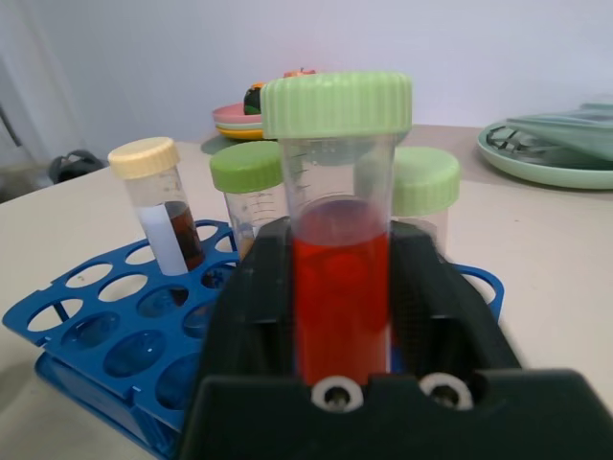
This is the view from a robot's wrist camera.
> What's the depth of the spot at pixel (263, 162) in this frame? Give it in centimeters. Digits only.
14.9
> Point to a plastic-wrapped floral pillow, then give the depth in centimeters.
no plastic-wrapped floral pillow in this image
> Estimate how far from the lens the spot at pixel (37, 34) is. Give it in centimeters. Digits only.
111.6
